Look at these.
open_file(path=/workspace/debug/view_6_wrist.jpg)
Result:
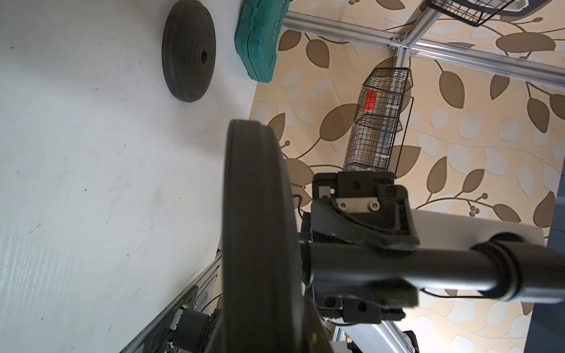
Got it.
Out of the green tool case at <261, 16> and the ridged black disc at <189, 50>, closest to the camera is the ridged black disc.
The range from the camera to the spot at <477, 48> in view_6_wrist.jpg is 28.6 in.
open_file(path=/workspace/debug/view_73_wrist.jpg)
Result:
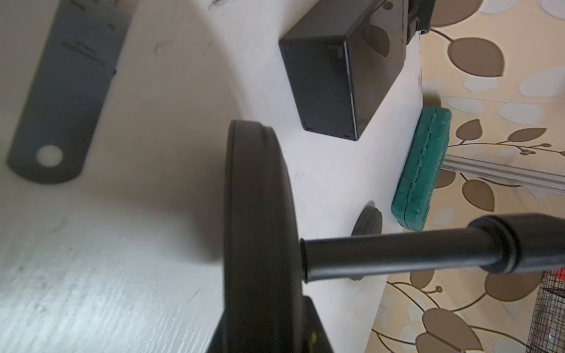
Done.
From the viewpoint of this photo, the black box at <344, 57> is 5.3 in away.
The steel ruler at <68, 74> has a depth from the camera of 3.1 in.
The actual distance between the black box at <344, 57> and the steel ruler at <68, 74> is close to 4.8 in.
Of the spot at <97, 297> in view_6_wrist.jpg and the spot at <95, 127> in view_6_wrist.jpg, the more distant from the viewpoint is the spot at <97, 297> in view_6_wrist.jpg.
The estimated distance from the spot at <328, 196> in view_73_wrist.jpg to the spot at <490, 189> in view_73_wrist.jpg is 29.4 in.
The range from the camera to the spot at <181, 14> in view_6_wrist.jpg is 10.1 in.
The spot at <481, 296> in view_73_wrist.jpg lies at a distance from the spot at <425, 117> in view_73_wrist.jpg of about 19.6 in.
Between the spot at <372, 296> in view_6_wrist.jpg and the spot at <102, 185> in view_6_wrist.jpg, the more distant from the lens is the spot at <102, 185> in view_6_wrist.jpg.
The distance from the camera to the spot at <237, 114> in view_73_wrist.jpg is 5.6 in.
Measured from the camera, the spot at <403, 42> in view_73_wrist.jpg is 7.8 in away.
